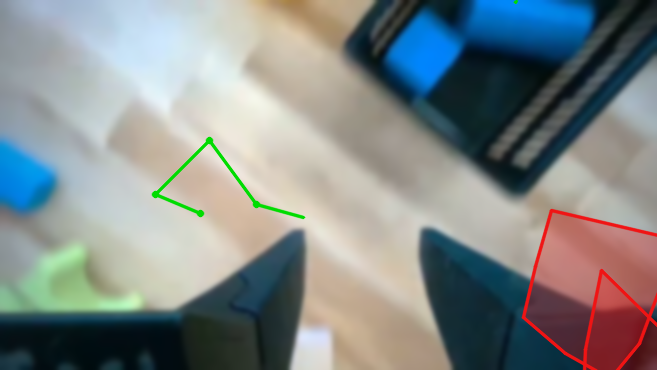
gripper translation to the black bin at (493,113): 9.0 cm to the right, then 2.5 cm up, then 11.5 cm forward.
